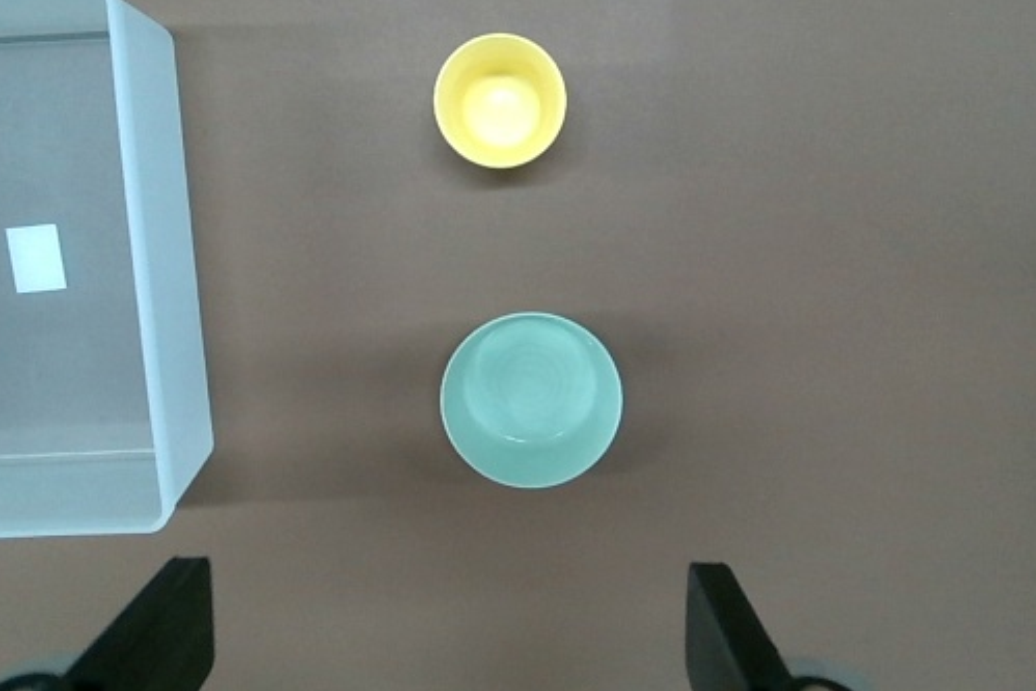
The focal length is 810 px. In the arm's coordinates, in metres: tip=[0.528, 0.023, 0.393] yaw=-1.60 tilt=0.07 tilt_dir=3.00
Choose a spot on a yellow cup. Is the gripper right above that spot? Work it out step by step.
Yellow cup: at (499, 106)
Where the gripper would land: (495, 267)
Gap right in the image: about 0.005 m
Gap up in the image: about 0.109 m
Image right, in the arm's axes = (cos(yaw), sin(yaw)) = (cos(-1.60), sin(-1.60)) = (-0.029, -1.000)
Image up, in the arm's axes = (-sin(yaw), cos(yaw)) = (1.000, -0.029)
Move = gap right * image right + gap up * image up = 0.005 * (-0.029, -1.000) + 0.109 * (1.000, -0.029) = (0.109, -0.008) m
New position = tip + move = (0.528, 0.023) + (0.109, -0.008) = (0.637, 0.015) m
Length of the move = sqrt(0.109^2 + (-0.008)^2) = 0.109 m
Lined up (within 0.02 m)? 0.109 >= 0.02, so no
